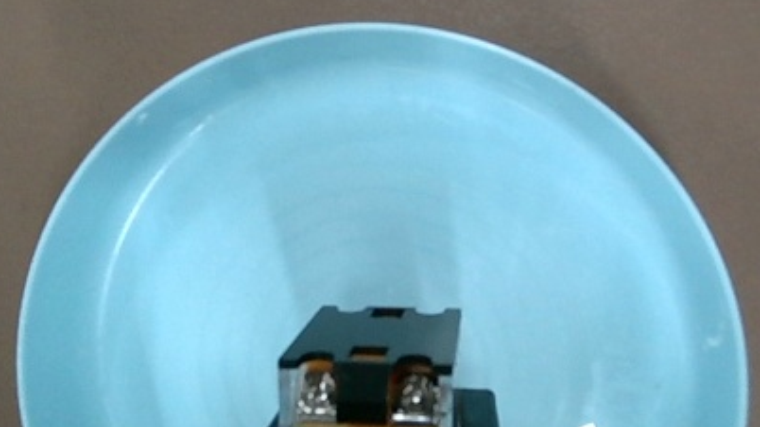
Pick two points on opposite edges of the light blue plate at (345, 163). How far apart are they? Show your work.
Actual span: about 17.5 cm
Edges: (32, 261), (726, 276)
Span in the image = sqrt((726 - 32)^2 + (276 - 261)^2) = 694 px
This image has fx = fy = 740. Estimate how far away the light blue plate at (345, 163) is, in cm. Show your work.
Distance from the camera = focal length * actual span / span in the image = 740 * 17.5 / 694 = 18.7 cm
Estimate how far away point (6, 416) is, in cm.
21.5
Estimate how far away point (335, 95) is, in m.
0.192
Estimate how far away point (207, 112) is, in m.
0.192
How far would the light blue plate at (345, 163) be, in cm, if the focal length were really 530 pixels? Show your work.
Distance from the camera = focal length * actual span / span in the image = 530 * 17.5 / 694 = 13.4 cm
